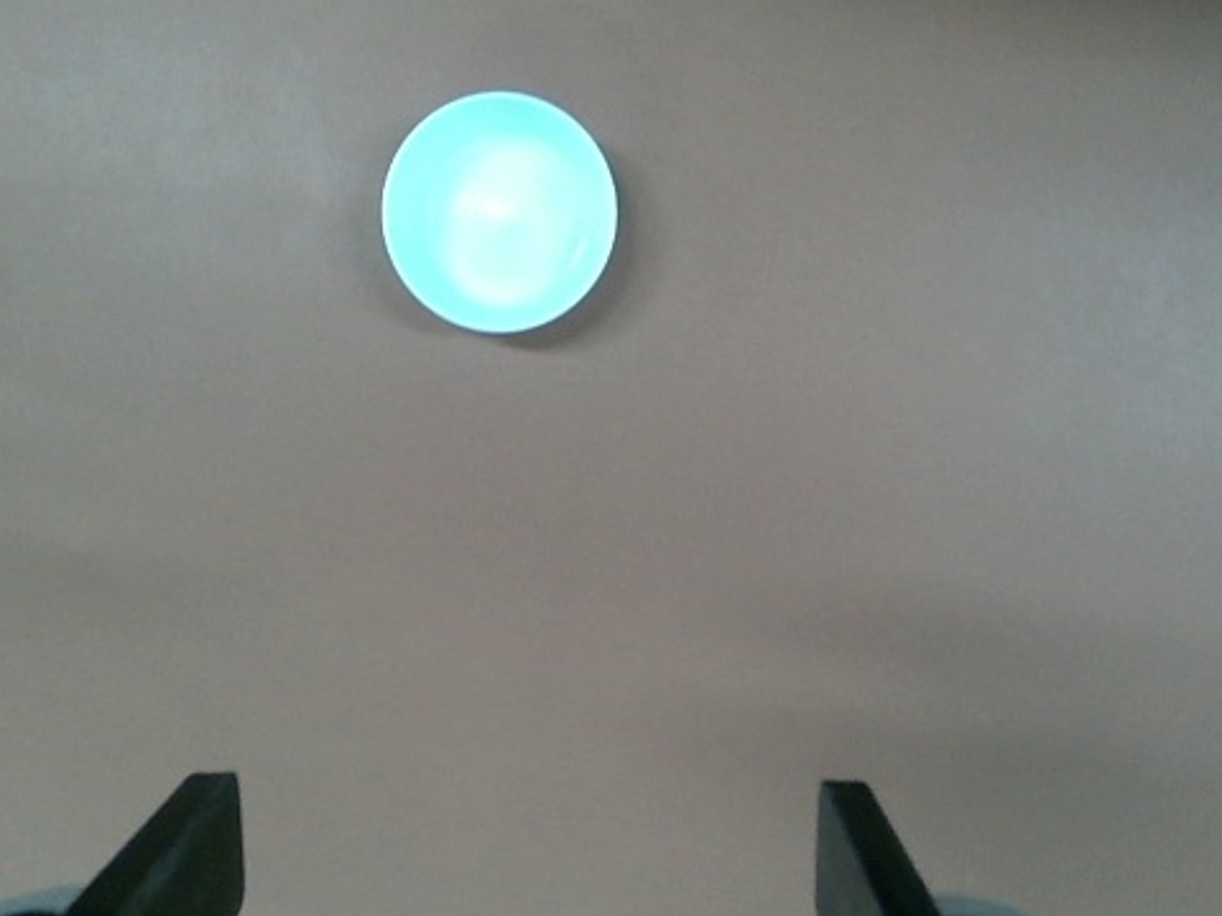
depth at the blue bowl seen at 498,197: 53 centimeters
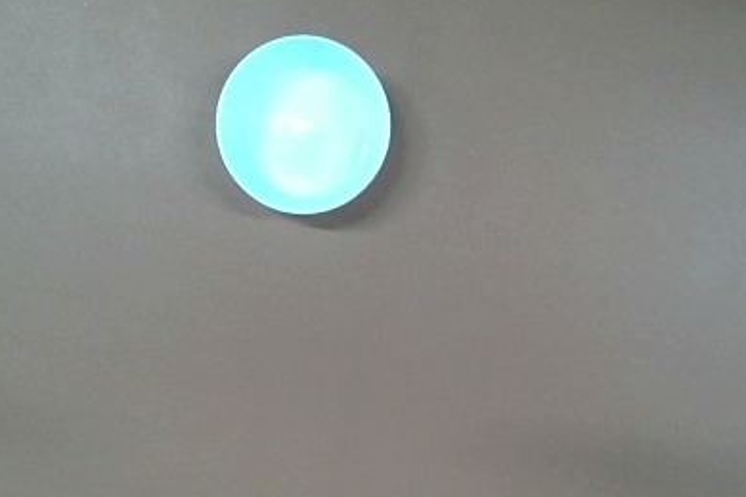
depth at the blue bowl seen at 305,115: 53 centimeters
